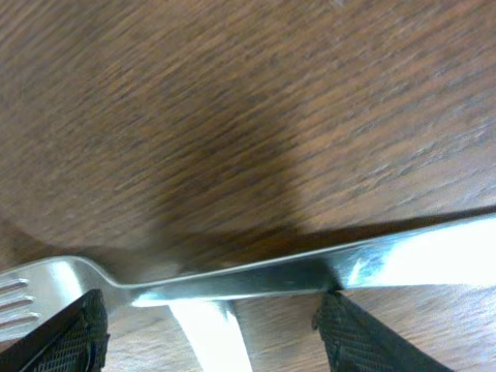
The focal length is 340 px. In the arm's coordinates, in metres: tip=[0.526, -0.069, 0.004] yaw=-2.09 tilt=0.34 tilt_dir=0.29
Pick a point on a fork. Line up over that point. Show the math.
Fork: pixel (453, 252)
Going straight down, the gripper lands at: (219, 290)
Gap right in the picture ≈ 0.062 m
Gap up in the picture ≈ 0.019 m
Picture right, in the arm's axes = (cos(yaw), sin(yaw)) = (cos(-2.09), sin(-2.09)) = (-0.496, -0.868)
Picture up, in the arm's axes = (-sin(yaw), cos(yaw)) = (0.868, -0.496)
Move = gap right · picture right + gap up · picture up = 0.062 · (-0.496, -0.868) + 0.019 · (0.868, -0.496) = (-0.014, -0.063) m
Target = tip + move = (0.526, -0.069) + (-0.014, -0.063) = (0.512, -0.132) m
Distance to move = √((-0.014)² + (-0.063)²) = 0.065 m
Lined up before moving (within 0.02 m)? 0.065 ≥ 0.02, so no
